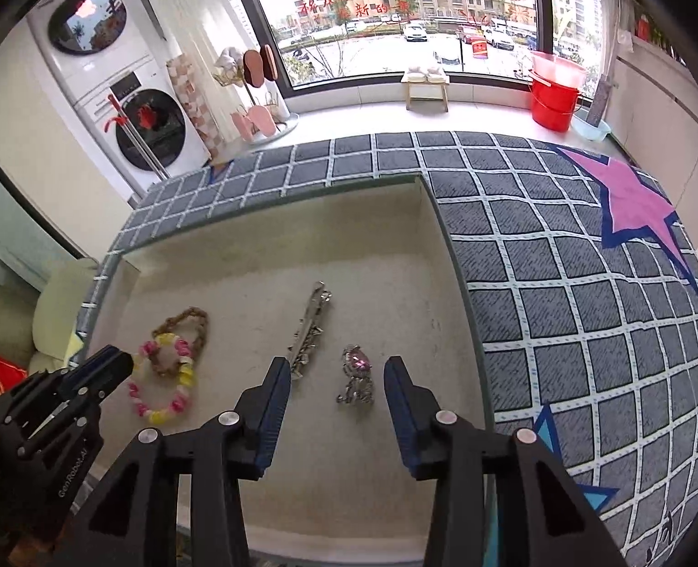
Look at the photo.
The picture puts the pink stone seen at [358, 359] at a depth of 136 millimeters.
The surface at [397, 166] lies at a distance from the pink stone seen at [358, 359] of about 179 millimeters.
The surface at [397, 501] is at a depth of 104 millimeters.
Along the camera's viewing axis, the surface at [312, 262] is 190 millimeters out.
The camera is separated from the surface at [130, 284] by 223 millimeters.
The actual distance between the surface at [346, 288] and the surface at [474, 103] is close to 1849 millimeters.
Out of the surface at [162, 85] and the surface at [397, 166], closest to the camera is the surface at [397, 166].
